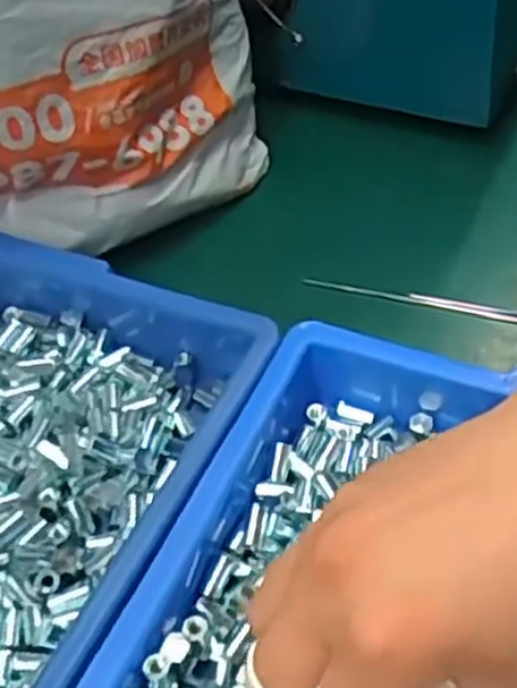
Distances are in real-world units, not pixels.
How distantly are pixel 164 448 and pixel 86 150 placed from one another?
6.15 inches

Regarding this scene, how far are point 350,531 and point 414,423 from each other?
0.145m

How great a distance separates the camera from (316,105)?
1.929 feet

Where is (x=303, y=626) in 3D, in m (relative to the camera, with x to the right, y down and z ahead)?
(0.014, 0.081, 0.252)

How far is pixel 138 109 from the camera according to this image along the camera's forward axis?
0.443 metres

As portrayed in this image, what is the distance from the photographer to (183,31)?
1.486ft

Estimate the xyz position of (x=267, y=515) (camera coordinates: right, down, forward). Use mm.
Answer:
(5, 69, 354)

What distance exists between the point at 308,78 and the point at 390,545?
0.420 metres

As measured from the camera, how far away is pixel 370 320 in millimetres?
464

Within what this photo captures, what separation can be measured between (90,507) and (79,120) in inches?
7.29

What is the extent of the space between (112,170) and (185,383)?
0.407 ft

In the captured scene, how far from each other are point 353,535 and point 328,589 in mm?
16

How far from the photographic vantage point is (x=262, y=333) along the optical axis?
390 mm

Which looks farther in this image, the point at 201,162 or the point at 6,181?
the point at 201,162

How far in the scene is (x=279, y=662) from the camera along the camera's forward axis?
25.9 cm

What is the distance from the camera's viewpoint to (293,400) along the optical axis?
0.395 meters

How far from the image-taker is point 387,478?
0.880 ft

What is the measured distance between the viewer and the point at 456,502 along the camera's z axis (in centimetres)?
24.4

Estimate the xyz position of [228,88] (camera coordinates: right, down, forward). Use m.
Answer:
(-0.017, -0.152, 0.505)
